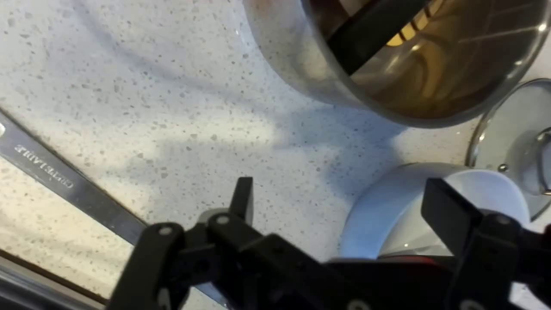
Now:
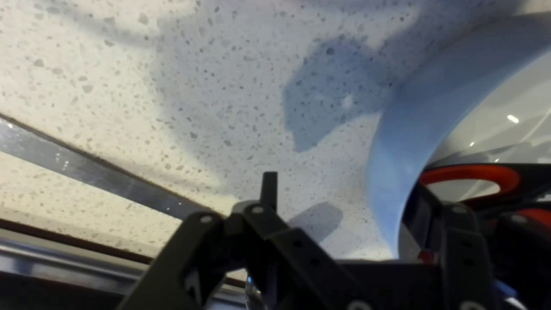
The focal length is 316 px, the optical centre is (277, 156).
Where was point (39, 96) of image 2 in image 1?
[130, 175]
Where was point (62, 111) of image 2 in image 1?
[141, 188]
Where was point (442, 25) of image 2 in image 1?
[382, 162]
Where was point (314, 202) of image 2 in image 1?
hidden
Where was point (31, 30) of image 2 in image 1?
[145, 134]
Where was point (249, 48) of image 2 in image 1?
[272, 161]
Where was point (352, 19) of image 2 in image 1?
[333, 152]
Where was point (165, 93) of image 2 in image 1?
[213, 183]
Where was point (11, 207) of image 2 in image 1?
[66, 261]
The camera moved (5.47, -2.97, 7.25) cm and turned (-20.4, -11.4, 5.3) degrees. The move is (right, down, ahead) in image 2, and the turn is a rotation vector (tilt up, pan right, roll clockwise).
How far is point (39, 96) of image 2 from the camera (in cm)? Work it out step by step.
Same point in image 1: (130, 175)
Lens distortion: small
With the camera's turn undone = (130, 175) rotated by (20.4, 11.4, -5.3) degrees = (195, 73)
Disparity in x = 195 - 39 = 156 px
Pixels from centre = 195 - 277 = -82 px
Depth = (focal length × move right - pixels from centre × move ahead) / disparity = (316 × 5.47 - (-82) × 7.25) / 156 = (1728.52 - (-594.5)) / 156 = 2323.02 / 156 = 14.9 cm
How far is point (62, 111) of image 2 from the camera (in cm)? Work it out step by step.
Same point in image 1: (141, 188)
Lens distortion: small
With the camera's turn undone = (141, 188) rotated by (20.4, 11.4, -5.3) degrees = (207, 84)
Disparity in x = 207 - 62 = 145 px
Pixels from centre = 207 - 277 = -70 px
Depth = (focal length × move right - pixels from centre × move ahead) / disparity = (316 × 5.47 - (-70) × 7.25) / 145 = (1728.52 - (-507.5)) / 145 = 2236.02 / 145 = 15.4 cm
